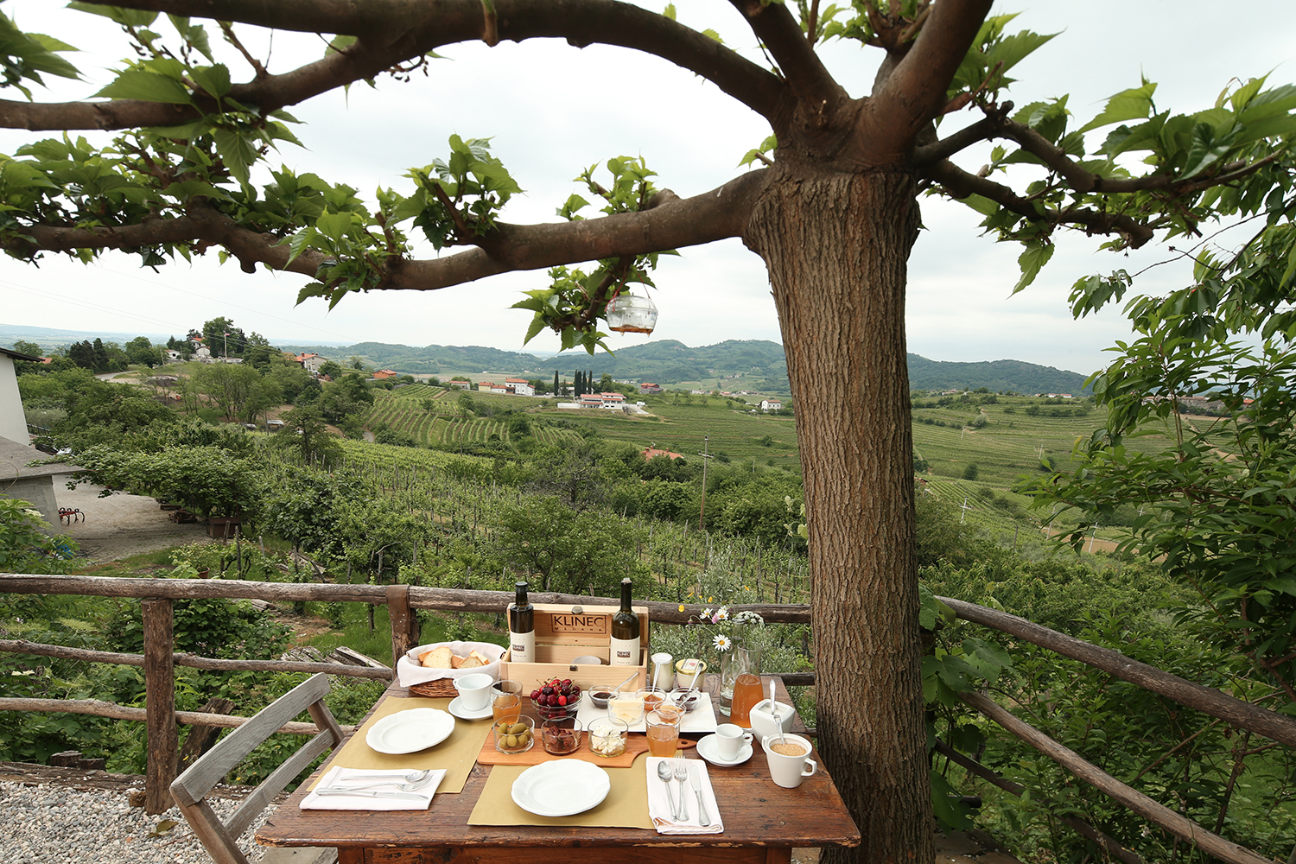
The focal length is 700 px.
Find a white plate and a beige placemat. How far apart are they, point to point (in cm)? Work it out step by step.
White plate: at (562, 788), depth ≈ 143.3 cm
Beige placemat: at (600, 816), depth ≈ 134.9 cm
Offset across the image ≈ 8.6 cm
Depth offset = 143.3 − 134.9 = 8.4 cm
Total distance = √(offset across the image² + depth offset²) = √(8.6² + 8.4²) = 12.0 cm
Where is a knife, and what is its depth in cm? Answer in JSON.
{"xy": [372, 793], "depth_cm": 140.2}
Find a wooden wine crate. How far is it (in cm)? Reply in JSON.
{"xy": [577, 643], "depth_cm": 188.7}
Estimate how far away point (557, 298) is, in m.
2.130
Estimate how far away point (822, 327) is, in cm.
159.4
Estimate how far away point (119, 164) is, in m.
1.825
